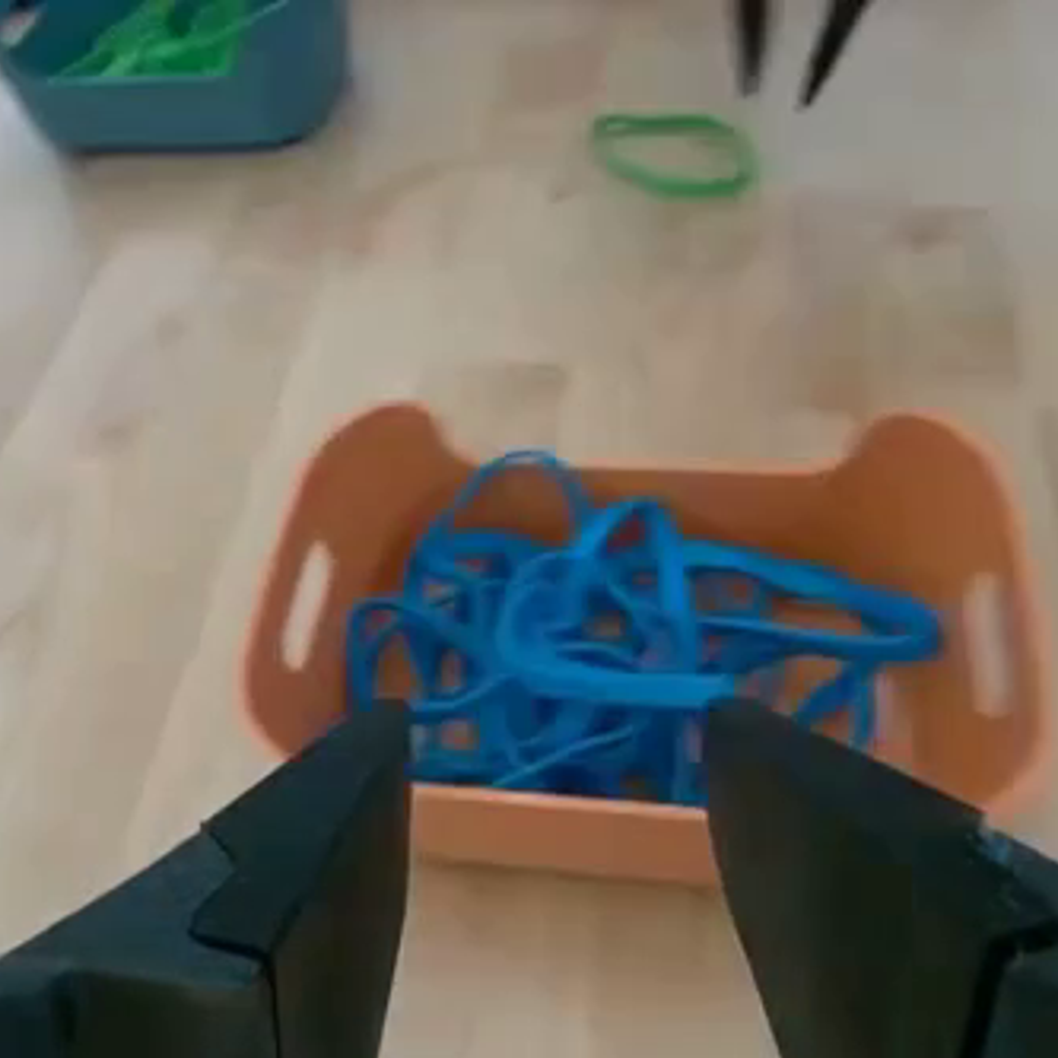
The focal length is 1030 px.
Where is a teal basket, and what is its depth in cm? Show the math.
Position in the image: (252, 93)
Edges: (4, 76), (344, 76)
Size in the image = 344 - 4 = 340 px
Physical size ≈ 14.1 cm
Depth = focal length · physical size / size in the image = 1030 · 14.1 / 340 = 42.7 cm
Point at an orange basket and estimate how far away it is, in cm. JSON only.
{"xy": [903, 519], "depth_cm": 23.7}
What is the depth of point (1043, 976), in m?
0.06
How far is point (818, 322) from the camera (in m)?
0.33
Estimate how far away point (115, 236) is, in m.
0.42
